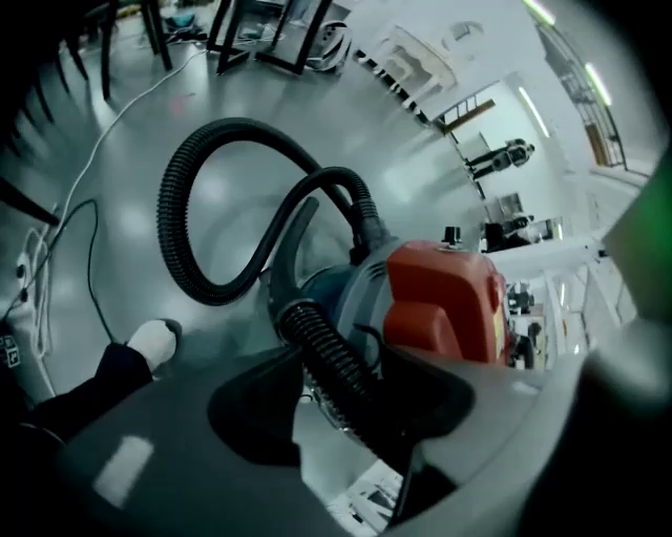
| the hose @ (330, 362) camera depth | 104 millimeters |
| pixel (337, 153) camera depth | 624 millimeters |
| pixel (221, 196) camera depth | 337 millimeters |
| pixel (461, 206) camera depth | 1559 millimeters |
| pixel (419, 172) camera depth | 1056 millimeters |
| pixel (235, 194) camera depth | 360 millimeters |
